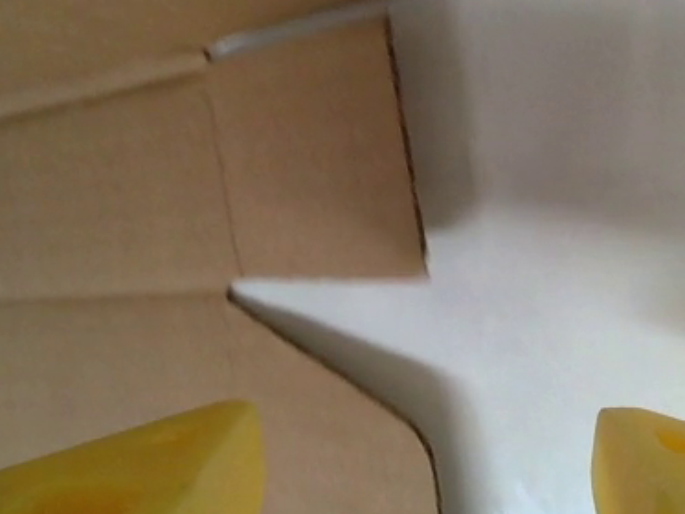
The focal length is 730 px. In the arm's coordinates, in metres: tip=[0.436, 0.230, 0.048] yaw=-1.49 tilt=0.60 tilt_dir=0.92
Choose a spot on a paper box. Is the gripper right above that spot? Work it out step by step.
Paper box: at (78, 177)
Where the gripper would land: (518, 365)
Gap right in the picture ≈ -0.109 m
Gap up in the picture ≈ 0.029 m
Picture right, in the arm's axes = (cos(yaw), sin(yaw)) = (cos(-1.49), sin(-1.49)) = (0.081, -0.997)
Picture up, in the arm's axes = (-sin(yaw), cos(yaw)) = (0.997, 0.081)
Move = gap right × picture right + gap up × picture up = -0.109 × (0.081, -0.997) + 0.029 × (0.997, 0.081) = (0.020, 0.111) m
Goal = tip + move = (0.436, 0.230) + (0.020, 0.111) = (0.456, 0.341) m
Length of the move = √(0.020² + 0.111²) = 0.113 m
Lined up (within 0.02 m)? 0.113 ≥ 0.02, so no
